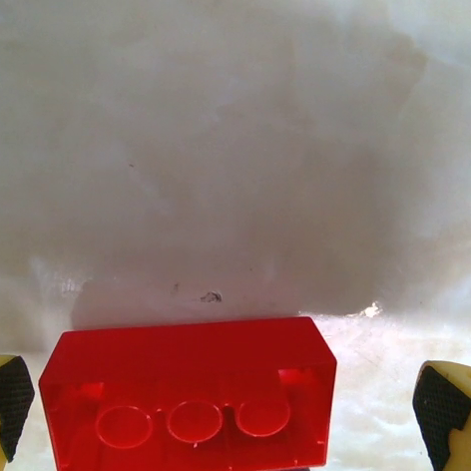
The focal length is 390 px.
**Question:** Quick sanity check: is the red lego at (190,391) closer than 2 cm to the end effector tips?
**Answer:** Yes.

